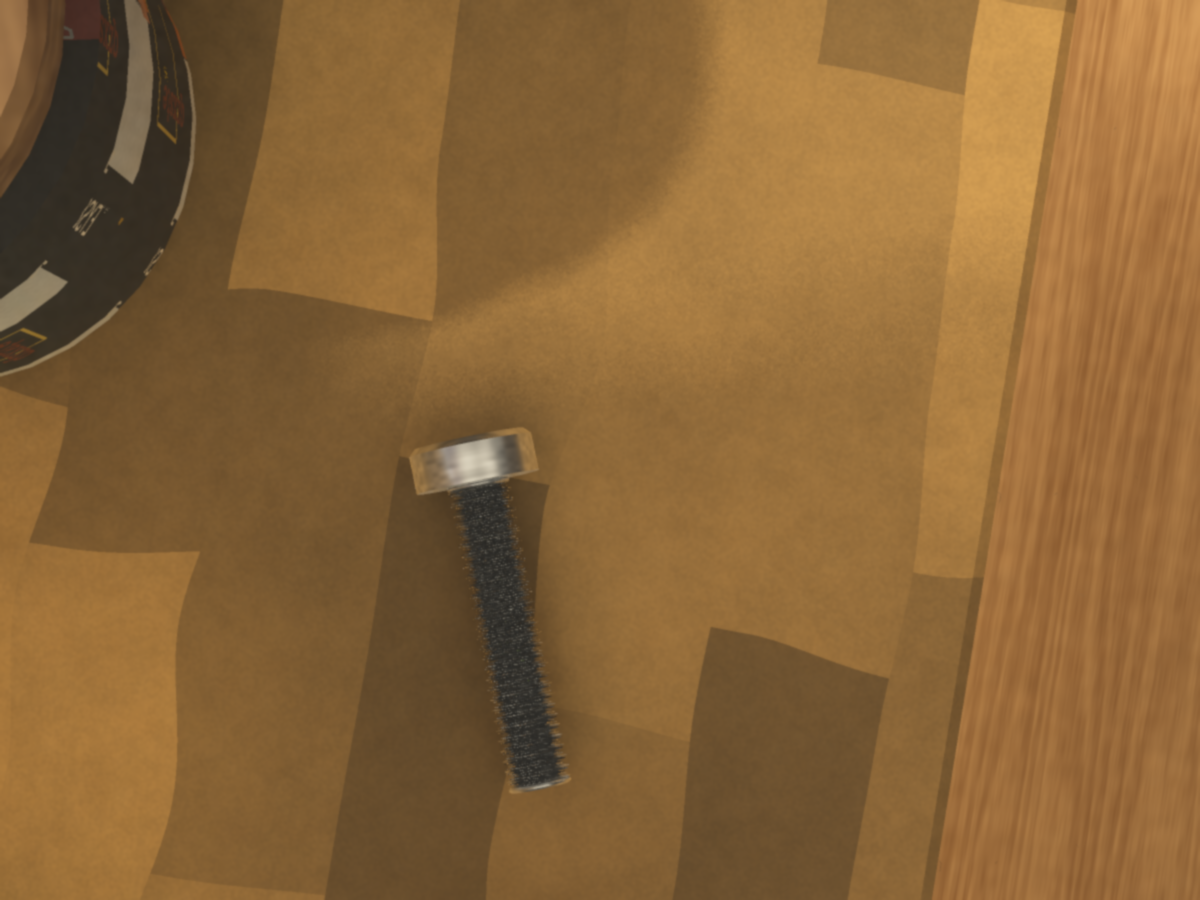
Camera-to-bolt seen at (500, 590) range? -> 18.1 inches
Camera-to-spot at pixel (69, 338) range? -> 18.1 inches
How far does the camera sit from the spot at pixel (541, 775)? -> 18.1 inches
Quick one: depth of the spot at pixel (1164, 669)? -> 55.9 inches
Compared to the spot at pixel (61, 614), how much farther from the lens is the spot at pixel (1170, 724)? -> 37.3 inches
Where along the depth axis is the spot at pixel (137, 100), counting from the camera? -> 16.2 inches
What is the Euclidean distance between the bolt seen at (500, 590) and the spot at pixel (1170, 724)? -> 39.6 inches
Can you measure the spot at pixel (137, 100) to the spot at pixel (541, 775)? -> 4.7 inches
